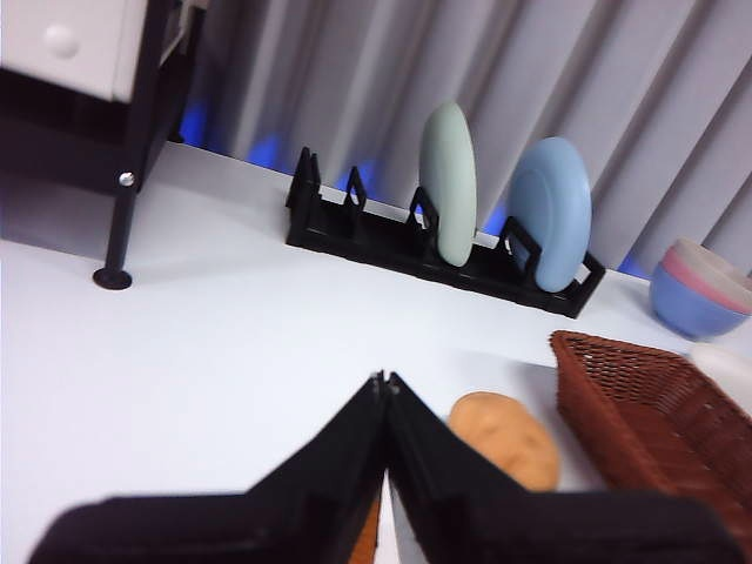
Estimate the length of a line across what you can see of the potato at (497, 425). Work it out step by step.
Physical size ~ 8.2 cm
Endpoints: (461, 398), (559, 472)
Apparent size = sqrt((559 - 461)**2 + (472 - 398)**2) = 123 px
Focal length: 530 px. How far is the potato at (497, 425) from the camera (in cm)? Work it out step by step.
Depth = focal length * physical size / apparent size = 530 * 8.2 / 123 = 35.3 cm
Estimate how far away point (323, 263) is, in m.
0.60
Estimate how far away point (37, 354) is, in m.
0.35
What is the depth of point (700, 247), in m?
0.84
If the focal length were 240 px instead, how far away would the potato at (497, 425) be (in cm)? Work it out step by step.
Depth = focal length * physical size / apparent size = 240 * 8.2 / 123 = 16.0 cm
